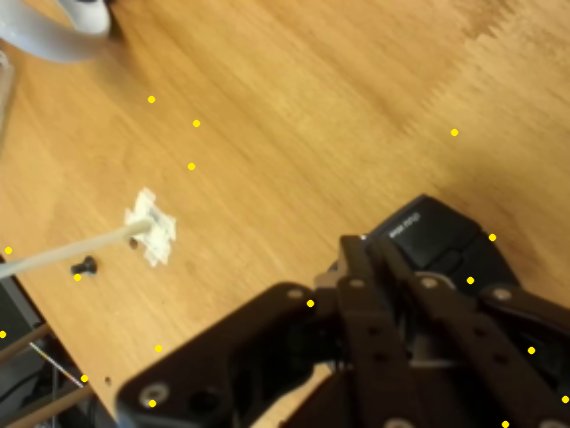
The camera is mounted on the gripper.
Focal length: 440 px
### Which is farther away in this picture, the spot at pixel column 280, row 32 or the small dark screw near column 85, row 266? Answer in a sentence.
The small dark screw near column 85, row 266 lies farther out.

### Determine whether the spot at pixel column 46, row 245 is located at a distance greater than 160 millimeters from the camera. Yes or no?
yes

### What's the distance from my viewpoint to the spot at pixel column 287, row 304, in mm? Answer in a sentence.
It's 115 millimeters away.

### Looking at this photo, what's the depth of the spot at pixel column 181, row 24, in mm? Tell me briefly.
Estimated at 258 millimeters.

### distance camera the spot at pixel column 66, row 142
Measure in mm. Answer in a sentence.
That's 340 millimeters.

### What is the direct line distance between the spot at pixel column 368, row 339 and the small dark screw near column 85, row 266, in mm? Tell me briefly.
Roughly 305 millimeters.

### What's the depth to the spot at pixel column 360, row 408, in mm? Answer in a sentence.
I'd estimate 73 millimeters.

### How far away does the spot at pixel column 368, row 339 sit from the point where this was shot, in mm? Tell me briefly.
94 millimeters or so.

